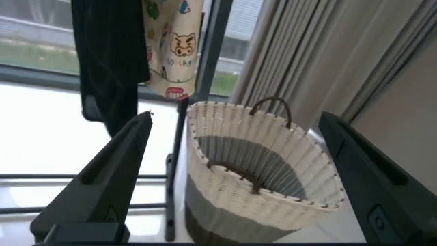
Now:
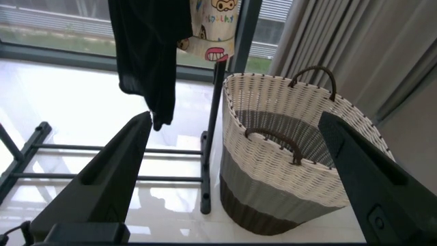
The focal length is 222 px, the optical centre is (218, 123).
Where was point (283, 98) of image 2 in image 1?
[244, 125]
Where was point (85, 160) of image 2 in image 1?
[36, 189]
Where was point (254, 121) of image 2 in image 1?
[217, 147]
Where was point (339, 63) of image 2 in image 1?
[295, 88]
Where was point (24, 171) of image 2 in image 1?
out of view
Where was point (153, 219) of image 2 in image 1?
out of view
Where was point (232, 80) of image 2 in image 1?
[196, 109]
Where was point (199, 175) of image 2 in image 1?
[164, 201]
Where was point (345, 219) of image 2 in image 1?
[303, 236]
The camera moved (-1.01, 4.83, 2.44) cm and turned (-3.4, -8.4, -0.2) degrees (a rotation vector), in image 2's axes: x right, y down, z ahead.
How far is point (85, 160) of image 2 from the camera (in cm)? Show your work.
Match in image 1: (36, 189)
Lens distortion: small
Corrected for the turn = (36, 189) rotated by (3.4, 8.4, 0.2) degrees = (87, 169)
Parallax in y = 169 - 160 = 9 px, too small to triangulate
Depth ≈ 95.9 cm
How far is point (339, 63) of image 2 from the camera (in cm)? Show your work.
Match in image 1: (295, 88)
Lens distortion: small
Corrected for the turn = (295, 88) rotated by (3.4, 8.4, 0.2) degrees = (335, 72)
Parallax in y = 72 - 63 = 9 px, too small to triangulate
Depth ≈ 121.8 cm
